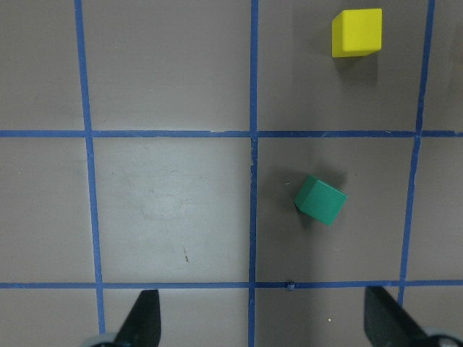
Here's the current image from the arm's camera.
If the robot turned its wrist camera as little as possible so that the yellow cube at (357, 28) ended up dead centre, would it turn right or left? Return JSON. -> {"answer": "right"}
After exchanging the two side halves of this picture, would the right half contain the green cube at (319, 200)? Return JSON. -> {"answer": "no"}
After a pan to centre the green cube at (319, 200) that goes twice as far as needed, on which side of centre does the green cube at (319, 200) end up, right or left? Return JSON. -> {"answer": "left"}
